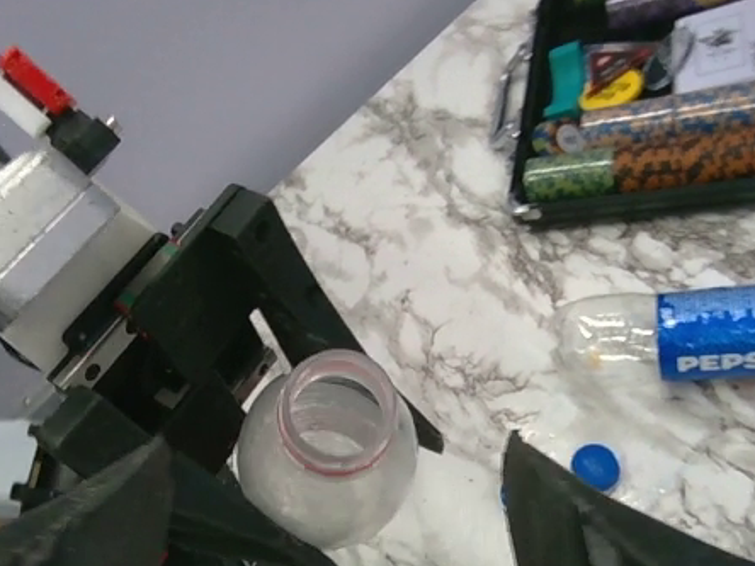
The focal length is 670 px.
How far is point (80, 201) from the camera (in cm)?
16.8
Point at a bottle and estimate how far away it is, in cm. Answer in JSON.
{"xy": [327, 444], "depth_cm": 17.7}
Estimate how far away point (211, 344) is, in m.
0.247
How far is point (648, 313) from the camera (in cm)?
46.3
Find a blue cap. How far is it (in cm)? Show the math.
Location: (594, 463)
Opposite edges: (575, 452), (618, 477)
Apparent span = √((618 − 575)² + (477 − 452)²) = 50 px
Real span ≈ 3.1 cm
Depth = focal length × real span ÷ apparent span = 670 × 3.1 ÷ 50 = 41.5 cm
